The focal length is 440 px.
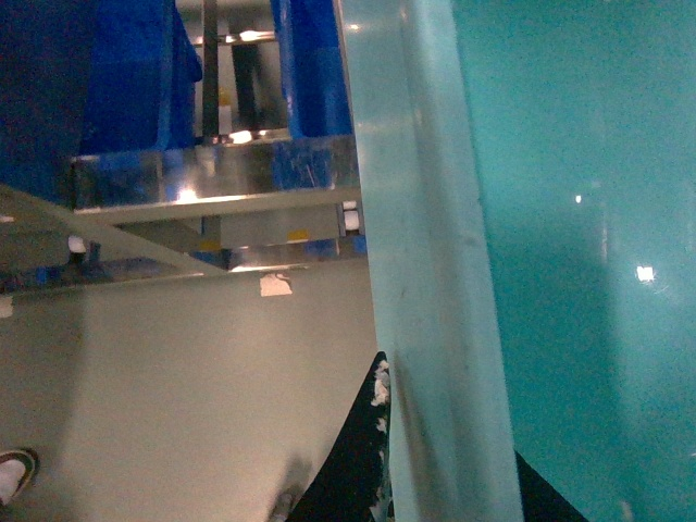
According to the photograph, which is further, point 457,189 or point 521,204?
point 521,204

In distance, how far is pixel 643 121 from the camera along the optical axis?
15.9 cm

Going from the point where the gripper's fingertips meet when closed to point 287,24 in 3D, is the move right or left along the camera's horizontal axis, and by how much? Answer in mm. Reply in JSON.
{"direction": "left", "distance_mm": 100}

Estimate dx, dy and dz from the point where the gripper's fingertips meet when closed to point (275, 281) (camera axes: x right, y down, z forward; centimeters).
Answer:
(-16.9, 0.1, 79.6)

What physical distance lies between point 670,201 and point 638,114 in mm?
34

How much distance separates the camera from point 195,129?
712 millimetres

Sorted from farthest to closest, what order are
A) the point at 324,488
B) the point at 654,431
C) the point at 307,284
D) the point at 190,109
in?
1. the point at 307,284
2. the point at 190,109
3. the point at 654,431
4. the point at 324,488

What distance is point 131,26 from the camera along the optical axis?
68.4cm

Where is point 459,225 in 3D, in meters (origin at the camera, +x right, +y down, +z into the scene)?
(0.015, -0.006, 0.063)

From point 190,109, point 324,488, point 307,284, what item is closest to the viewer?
point 324,488

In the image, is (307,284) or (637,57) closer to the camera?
(637,57)

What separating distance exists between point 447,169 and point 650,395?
13.8 centimetres

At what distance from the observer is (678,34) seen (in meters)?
0.159

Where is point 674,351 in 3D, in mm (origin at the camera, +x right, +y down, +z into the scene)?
(114, 30, 154)

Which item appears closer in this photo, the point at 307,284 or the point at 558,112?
the point at 558,112

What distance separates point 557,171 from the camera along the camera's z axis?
156 mm

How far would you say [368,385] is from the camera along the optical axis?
0.278 feet

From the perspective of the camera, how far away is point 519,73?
156 mm

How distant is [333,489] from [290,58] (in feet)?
2.043

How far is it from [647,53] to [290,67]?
19.86 inches

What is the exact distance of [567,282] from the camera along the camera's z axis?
15.3 cm

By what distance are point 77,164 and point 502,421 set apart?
0.313 m

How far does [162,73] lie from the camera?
58.9 centimetres

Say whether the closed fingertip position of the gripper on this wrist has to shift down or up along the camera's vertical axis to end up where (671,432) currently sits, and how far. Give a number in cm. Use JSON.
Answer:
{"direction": "down", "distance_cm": 3.5}

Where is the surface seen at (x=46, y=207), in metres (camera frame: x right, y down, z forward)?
(-0.196, -0.039, 0.278)

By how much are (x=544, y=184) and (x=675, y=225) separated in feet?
0.172

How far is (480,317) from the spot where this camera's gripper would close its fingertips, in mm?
42
